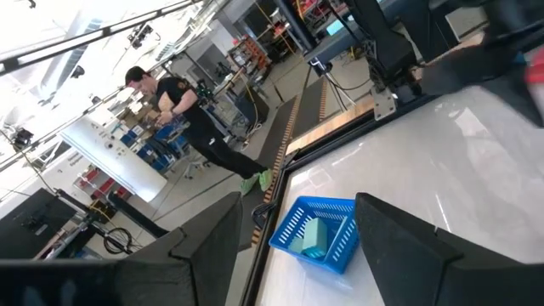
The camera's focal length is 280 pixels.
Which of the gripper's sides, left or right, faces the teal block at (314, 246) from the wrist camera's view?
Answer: Right.
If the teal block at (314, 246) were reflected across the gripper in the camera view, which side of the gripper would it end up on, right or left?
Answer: Left.
